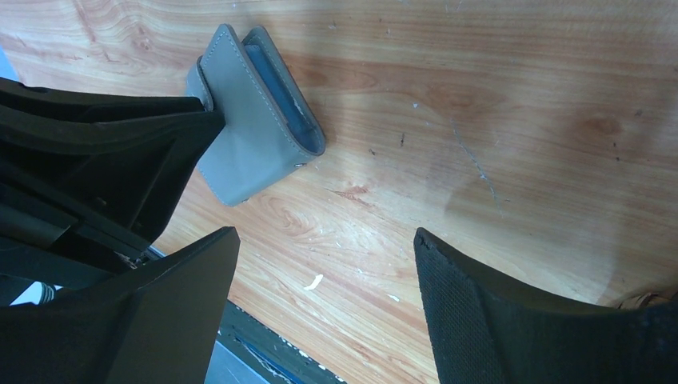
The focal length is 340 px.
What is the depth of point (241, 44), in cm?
16.8
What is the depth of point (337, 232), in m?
0.21
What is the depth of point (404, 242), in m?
0.18
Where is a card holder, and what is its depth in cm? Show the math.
Position in the image: (269, 140)
Edges: (205, 51), (278, 180)
Size in the image = √((278 − 205)² + (180 − 51)²) = 148 px
Physical size ≈ 7.8 cm
Depth = focal length × physical size / size in the image = 340 × 7.8 / 148 = 17.9 cm
